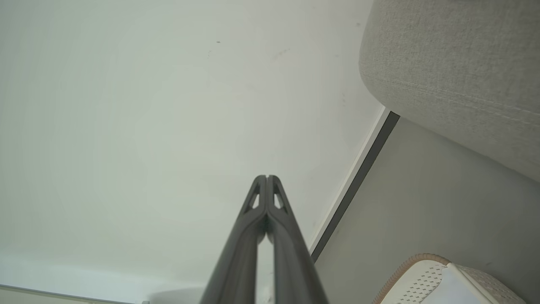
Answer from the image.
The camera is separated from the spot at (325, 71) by 0.582 m.
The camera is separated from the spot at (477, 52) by 0.156 m.
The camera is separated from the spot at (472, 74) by 0.165 m.
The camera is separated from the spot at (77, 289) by 0.943 m.
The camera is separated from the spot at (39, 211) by 0.732 m.
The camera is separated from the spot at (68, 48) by 0.512 m.
